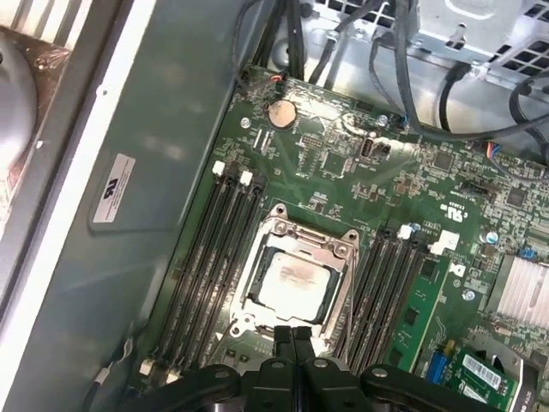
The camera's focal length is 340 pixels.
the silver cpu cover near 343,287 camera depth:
245 millimeters
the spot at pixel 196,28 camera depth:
162 millimeters
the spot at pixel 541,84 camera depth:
256 millimeters
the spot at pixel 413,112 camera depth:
218 millimeters
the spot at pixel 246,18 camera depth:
228 millimeters
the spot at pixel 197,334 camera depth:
248 millimeters
